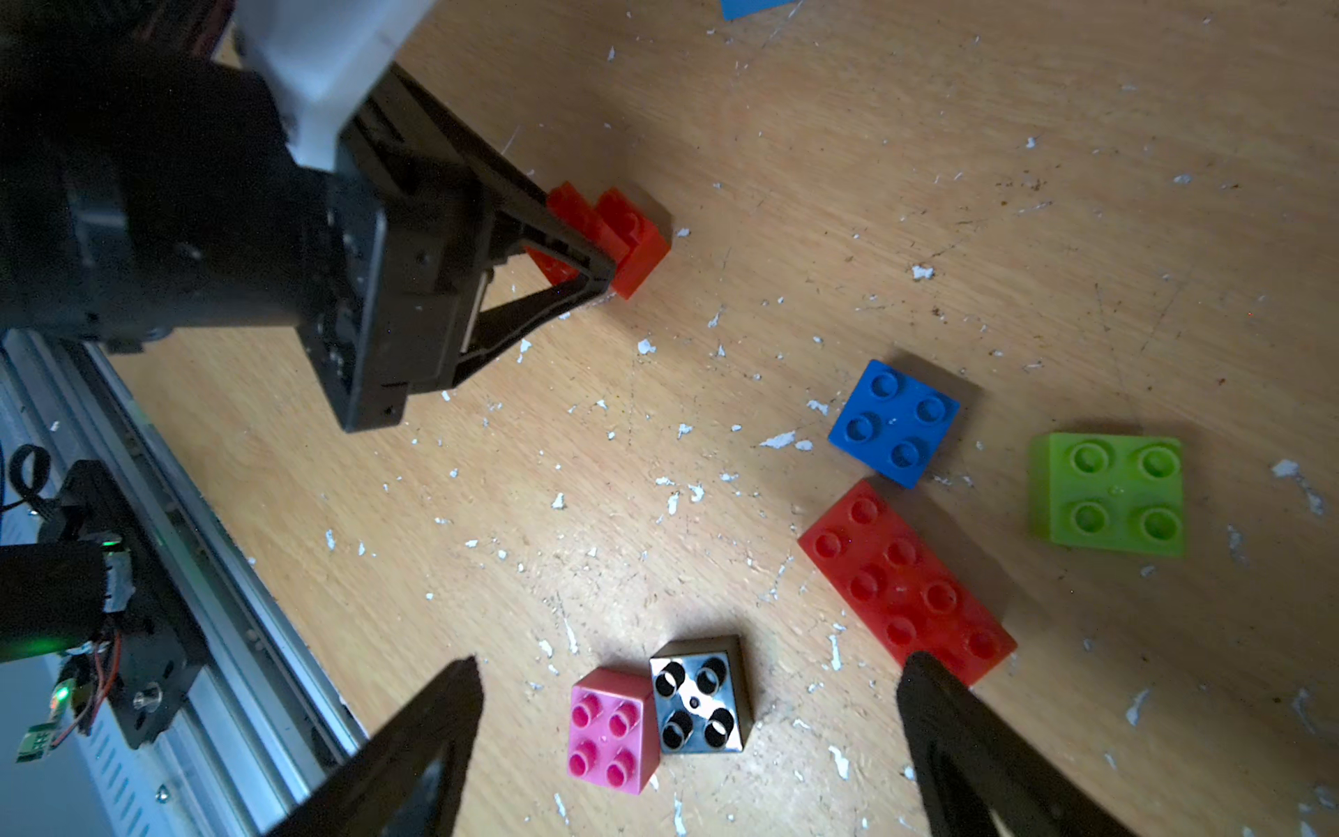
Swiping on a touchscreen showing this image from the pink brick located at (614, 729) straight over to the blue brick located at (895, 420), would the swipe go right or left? Right
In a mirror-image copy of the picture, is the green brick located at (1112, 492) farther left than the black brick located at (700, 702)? Yes
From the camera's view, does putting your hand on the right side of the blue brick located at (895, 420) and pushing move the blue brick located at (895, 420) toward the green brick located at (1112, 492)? No
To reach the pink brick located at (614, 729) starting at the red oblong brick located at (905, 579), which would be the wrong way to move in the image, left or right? Right
